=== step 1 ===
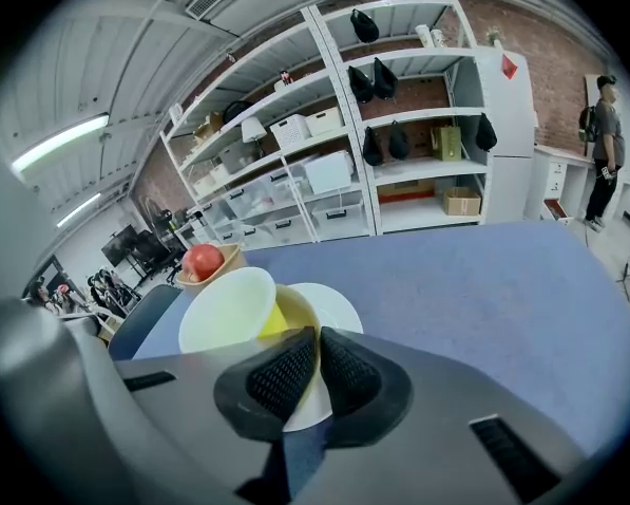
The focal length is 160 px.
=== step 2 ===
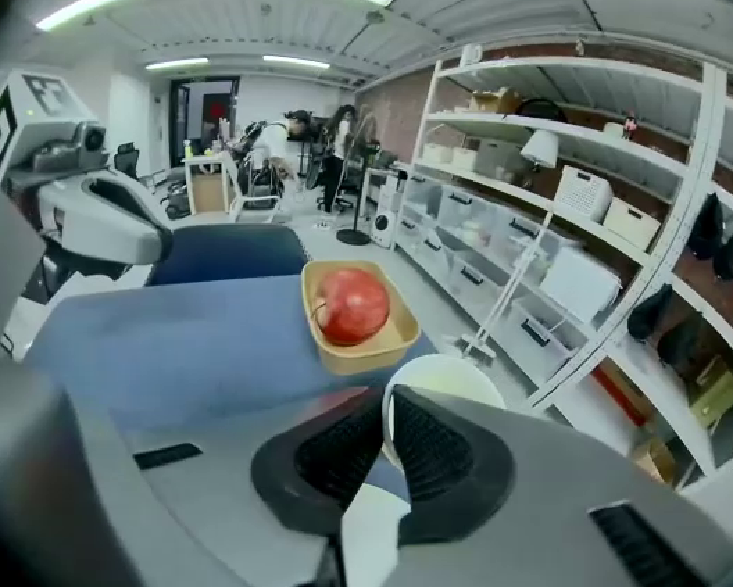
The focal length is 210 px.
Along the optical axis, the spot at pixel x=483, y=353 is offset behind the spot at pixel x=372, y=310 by 3 ft.
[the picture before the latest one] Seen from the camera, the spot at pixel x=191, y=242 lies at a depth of 10 ft.
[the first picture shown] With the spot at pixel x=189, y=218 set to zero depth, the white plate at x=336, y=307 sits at -7 ft.
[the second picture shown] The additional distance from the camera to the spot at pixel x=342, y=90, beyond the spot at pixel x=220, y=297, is 13 ft.
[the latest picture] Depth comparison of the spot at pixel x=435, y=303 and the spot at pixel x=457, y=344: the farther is the spot at pixel x=435, y=303.
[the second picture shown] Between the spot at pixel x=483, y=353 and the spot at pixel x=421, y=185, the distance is 5 ft.
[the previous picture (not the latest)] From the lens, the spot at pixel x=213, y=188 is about 5 ft away.
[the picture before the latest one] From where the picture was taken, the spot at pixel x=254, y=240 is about 6 ft away.
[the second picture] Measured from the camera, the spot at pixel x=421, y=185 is 5 ft away.
